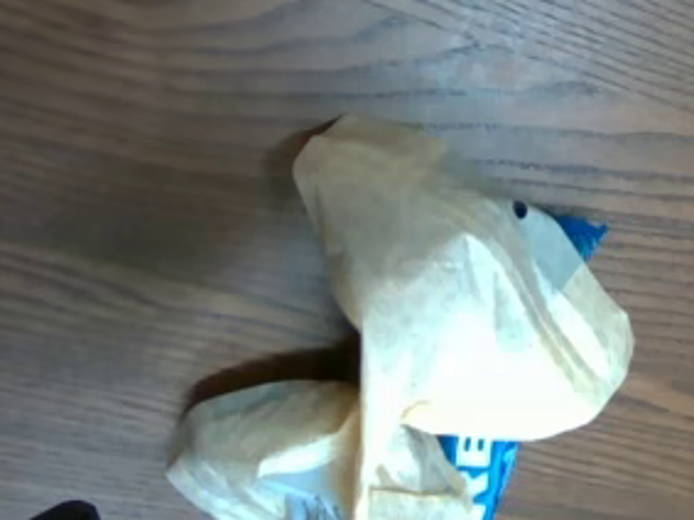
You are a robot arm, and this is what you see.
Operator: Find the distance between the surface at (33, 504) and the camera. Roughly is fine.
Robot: Roughly 35 cm from the viewpoint.
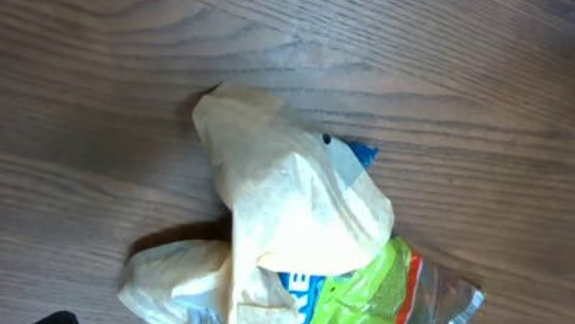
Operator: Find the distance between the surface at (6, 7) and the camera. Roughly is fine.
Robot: Roughly 29 cm from the viewpoint.
